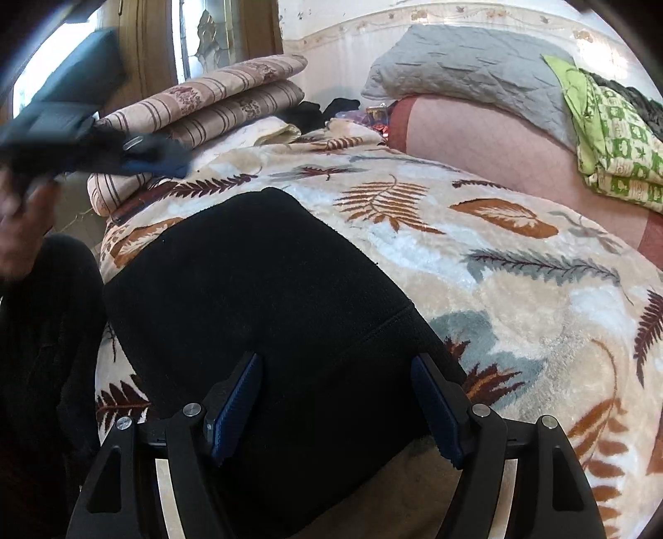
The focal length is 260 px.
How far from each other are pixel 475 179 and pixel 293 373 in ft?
1.564

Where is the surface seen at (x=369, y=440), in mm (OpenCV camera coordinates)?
(16, 64, 98)

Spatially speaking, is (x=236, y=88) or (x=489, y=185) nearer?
(x=489, y=185)

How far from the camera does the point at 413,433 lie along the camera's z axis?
0.104 metres

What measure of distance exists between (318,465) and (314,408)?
1.01 inches

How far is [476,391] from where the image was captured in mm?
121

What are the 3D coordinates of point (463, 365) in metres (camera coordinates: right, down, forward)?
(0.078, 0.043, 0.135)

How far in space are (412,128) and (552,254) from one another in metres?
0.504

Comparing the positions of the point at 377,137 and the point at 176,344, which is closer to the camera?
the point at 176,344

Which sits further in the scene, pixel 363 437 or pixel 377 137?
pixel 377 137

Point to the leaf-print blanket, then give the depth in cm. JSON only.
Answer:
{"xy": [517, 290], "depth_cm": 17.5}

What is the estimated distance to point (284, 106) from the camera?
0.665m

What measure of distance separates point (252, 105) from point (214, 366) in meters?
0.772

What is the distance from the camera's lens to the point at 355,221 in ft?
0.877

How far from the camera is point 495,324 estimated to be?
0.152m

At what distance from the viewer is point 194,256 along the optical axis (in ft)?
0.473

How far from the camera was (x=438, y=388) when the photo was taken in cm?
8.3

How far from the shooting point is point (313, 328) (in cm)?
11.8
